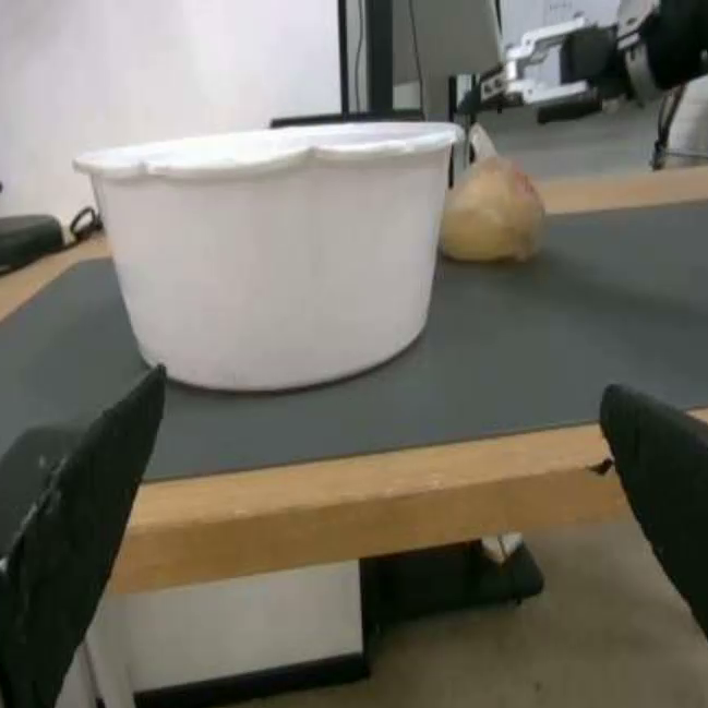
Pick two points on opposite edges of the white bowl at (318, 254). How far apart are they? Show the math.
Physical span ≈ 18.1 cm
Endpoints: (118, 276), (437, 242)
Span in the image = √((437 - 118)² + (276 - 242)²) = 321 px
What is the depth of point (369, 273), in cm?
28.0
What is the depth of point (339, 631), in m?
1.11
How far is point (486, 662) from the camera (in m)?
1.14
